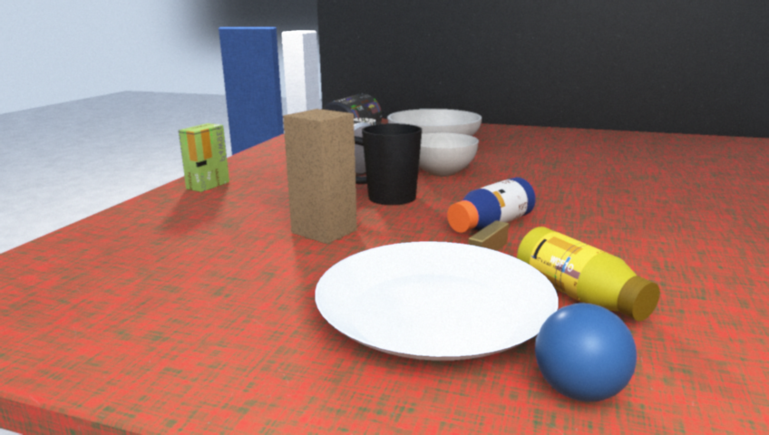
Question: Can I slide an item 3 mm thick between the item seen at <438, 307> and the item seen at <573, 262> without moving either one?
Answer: yep

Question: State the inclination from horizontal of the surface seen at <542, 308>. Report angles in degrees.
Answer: 38 deg

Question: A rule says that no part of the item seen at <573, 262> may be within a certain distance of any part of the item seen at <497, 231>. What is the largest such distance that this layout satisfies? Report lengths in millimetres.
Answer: 40 mm

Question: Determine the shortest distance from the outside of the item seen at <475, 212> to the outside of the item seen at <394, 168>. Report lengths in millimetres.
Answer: 89 mm

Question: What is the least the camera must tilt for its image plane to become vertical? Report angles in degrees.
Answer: 20 deg

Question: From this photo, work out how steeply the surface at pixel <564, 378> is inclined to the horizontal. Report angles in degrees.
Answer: 84 deg

